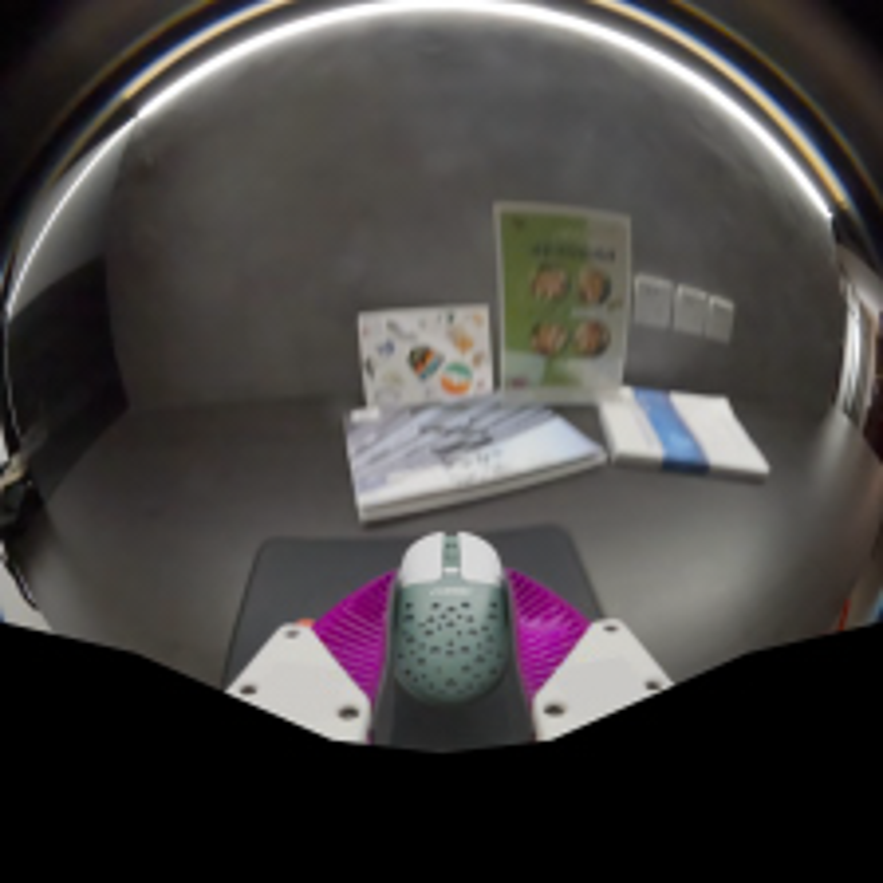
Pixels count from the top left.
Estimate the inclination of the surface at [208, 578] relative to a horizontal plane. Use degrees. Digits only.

0

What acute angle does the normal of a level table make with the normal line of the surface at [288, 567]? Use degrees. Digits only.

0

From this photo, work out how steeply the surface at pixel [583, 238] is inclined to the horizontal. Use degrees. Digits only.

89

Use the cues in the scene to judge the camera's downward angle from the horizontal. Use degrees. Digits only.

31

